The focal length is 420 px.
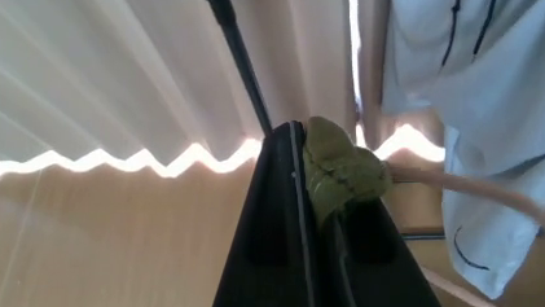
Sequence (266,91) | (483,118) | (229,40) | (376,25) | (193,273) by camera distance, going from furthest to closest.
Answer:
(193,273)
(266,91)
(376,25)
(229,40)
(483,118)

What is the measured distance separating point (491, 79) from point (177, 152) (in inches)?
42.78

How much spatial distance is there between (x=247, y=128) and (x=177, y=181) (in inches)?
12.13

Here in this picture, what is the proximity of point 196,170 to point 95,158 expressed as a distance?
0.372 metres

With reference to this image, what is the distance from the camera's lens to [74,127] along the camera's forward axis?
1.241 metres

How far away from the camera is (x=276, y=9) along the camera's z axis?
0.808m

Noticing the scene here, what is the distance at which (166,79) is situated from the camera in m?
1.003

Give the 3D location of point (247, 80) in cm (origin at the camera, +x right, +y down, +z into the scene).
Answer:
(-4.0, -11.9, 69.0)

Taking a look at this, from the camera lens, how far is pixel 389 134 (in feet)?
3.787

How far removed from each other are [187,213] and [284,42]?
0.667 metres

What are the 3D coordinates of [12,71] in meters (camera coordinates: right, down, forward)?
(-0.621, -0.195, 0.998)

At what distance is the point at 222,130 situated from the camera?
122.7 centimetres

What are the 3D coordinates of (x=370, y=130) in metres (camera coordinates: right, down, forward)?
(0.262, -0.063, 1.125)

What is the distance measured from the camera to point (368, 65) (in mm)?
884

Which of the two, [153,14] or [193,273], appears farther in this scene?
[193,273]

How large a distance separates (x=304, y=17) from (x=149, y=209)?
834mm

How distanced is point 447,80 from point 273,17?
16.21 inches

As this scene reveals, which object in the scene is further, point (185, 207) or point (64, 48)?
point (185, 207)

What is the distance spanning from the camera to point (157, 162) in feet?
4.635

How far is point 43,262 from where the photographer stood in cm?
134.9

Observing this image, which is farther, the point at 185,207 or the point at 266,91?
the point at 185,207

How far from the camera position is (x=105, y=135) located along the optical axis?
1.300 m

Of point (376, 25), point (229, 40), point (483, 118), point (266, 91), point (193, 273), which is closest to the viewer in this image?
point (483, 118)
